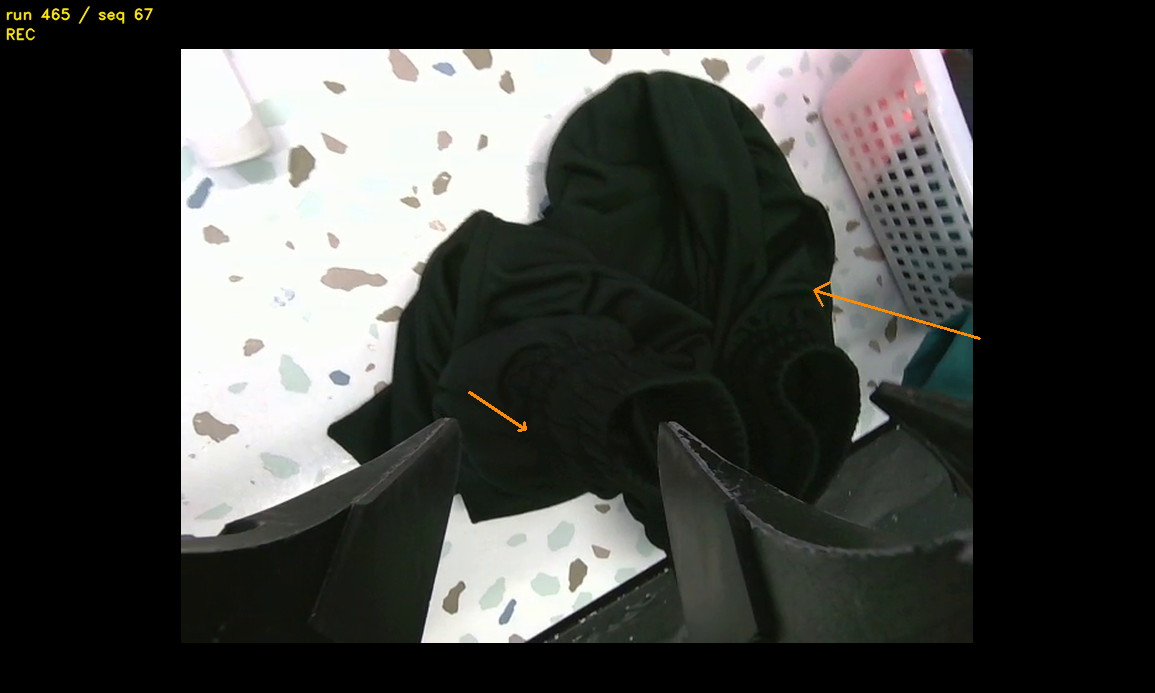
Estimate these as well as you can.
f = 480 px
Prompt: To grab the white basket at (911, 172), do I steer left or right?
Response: right

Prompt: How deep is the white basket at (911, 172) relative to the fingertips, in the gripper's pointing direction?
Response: 177 mm

